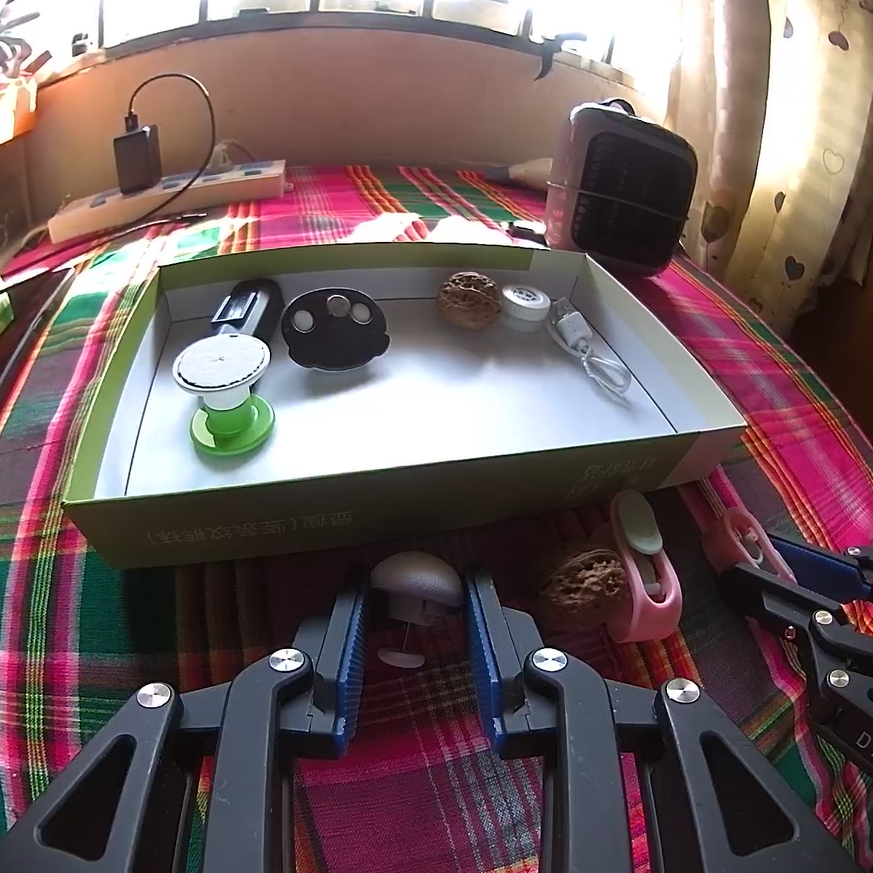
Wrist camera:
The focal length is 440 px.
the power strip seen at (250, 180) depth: 32.7 centimeters
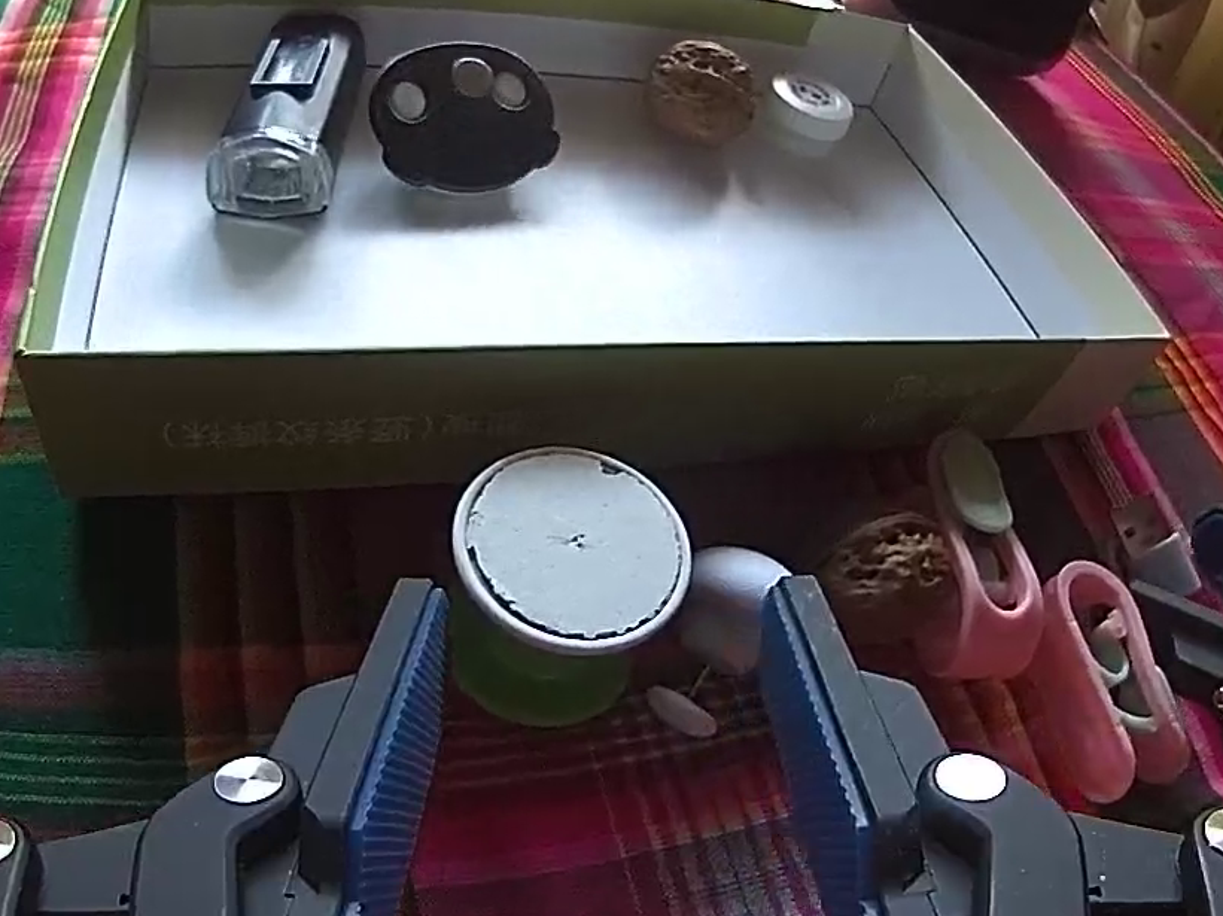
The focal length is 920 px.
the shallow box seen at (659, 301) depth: 21.0 centimeters
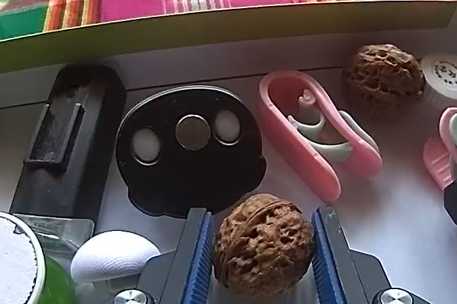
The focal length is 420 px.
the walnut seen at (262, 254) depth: 10.2 centimeters
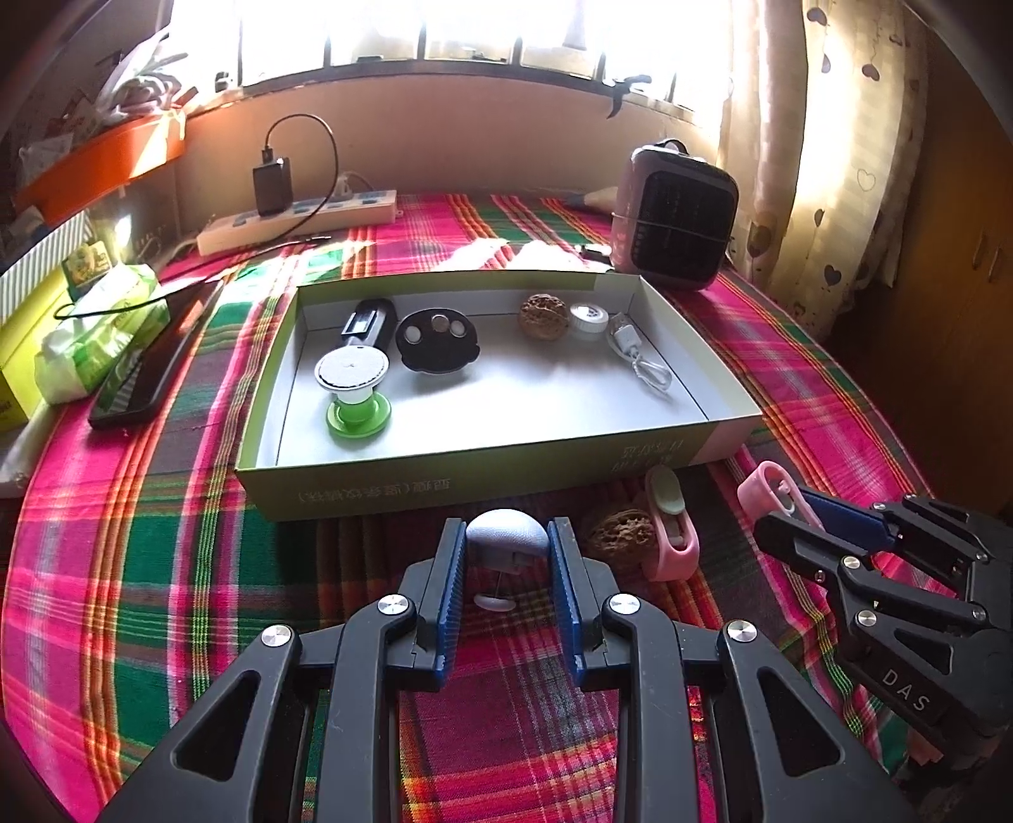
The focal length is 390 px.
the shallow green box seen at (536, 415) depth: 20.1 centimeters
